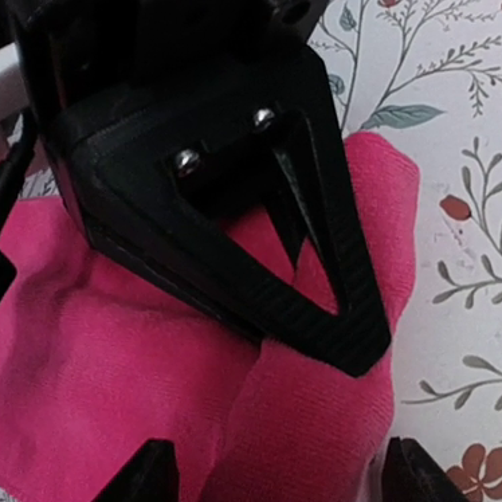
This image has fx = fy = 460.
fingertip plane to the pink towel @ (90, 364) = 4.9 cm
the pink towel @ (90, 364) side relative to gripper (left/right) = left
